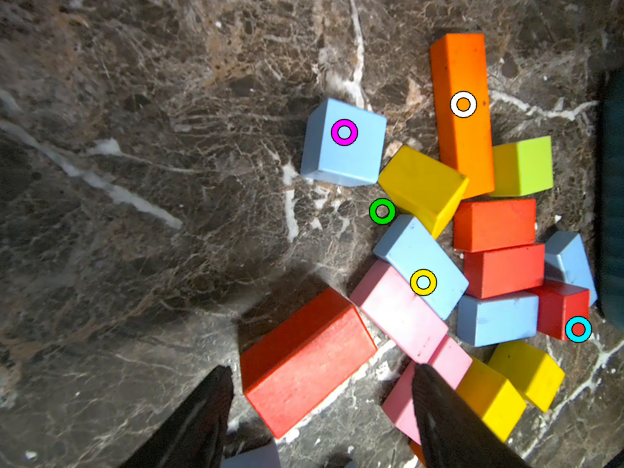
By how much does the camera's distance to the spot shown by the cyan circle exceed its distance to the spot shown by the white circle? 0.030m
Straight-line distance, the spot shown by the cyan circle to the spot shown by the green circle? 0.163m
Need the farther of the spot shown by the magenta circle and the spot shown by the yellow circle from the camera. the spot shown by the yellow circle
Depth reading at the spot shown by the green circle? 0.156m
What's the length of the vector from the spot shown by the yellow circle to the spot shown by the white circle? 0.101m
